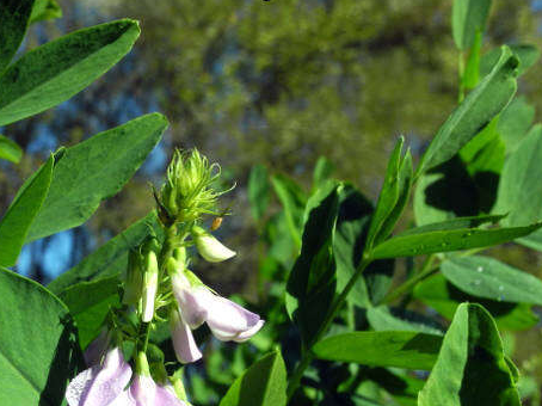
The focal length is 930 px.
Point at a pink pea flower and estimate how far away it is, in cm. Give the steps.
Pixel: (213, 311)
Endpoints: (172, 285), (253, 334)
Size in pixels = √((253 − 172)² + (334 − 285)²) = 95 px
True size ≈ 1.6 cm
Distance from the camera = focal length × true size ÷ size in pixels = 930 × 1.6 ÷ 95 = 15.7 cm
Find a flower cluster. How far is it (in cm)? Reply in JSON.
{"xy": [152, 389], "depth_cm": 14.9}
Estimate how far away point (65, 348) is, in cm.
15.7
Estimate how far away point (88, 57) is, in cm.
19.2
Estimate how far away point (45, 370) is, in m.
0.157
